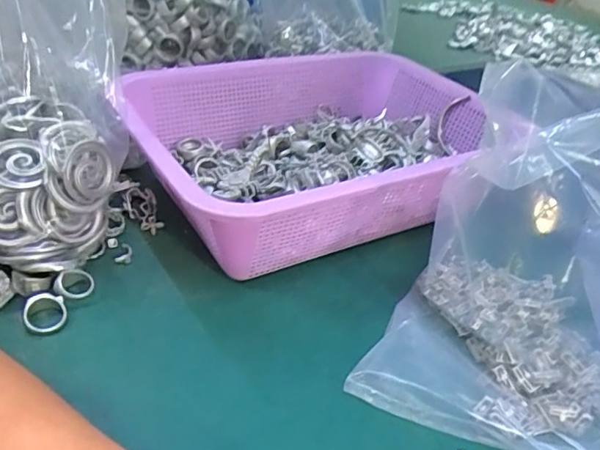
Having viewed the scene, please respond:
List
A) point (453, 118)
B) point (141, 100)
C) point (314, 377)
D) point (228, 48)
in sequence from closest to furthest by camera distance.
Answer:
point (314, 377) → point (141, 100) → point (453, 118) → point (228, 48)

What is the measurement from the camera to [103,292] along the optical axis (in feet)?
1.14

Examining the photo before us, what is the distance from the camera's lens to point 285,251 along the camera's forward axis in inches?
14.28

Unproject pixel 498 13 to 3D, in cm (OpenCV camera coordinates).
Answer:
(37.7, -40.2, 102.4)

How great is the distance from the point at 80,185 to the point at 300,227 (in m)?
0.14

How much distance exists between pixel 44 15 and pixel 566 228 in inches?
14.25

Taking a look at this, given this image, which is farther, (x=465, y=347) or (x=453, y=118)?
(x=453, y=118)

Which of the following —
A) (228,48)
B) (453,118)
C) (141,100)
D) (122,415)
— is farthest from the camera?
(228,48)

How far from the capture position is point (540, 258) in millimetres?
378

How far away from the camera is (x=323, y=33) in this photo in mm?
579

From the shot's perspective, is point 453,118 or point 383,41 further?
point 383,41

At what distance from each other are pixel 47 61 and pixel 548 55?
0.75 meters

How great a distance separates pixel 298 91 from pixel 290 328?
26.8 centimetres

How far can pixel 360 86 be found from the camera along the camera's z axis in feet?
1.83

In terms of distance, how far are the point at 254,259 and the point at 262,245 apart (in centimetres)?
1.4

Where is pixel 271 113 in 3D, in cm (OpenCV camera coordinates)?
(-2.7, -10.6, 51.3)

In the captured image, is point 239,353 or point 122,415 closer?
point 122,415

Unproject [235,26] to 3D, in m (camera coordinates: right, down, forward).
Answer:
(-0.071, -0.216, 0.586)

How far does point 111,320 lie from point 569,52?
2.716 ft

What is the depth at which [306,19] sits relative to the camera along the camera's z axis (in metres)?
0.62

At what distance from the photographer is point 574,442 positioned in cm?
28.2

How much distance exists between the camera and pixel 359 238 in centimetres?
40.5

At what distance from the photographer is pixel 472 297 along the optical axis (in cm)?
34.4
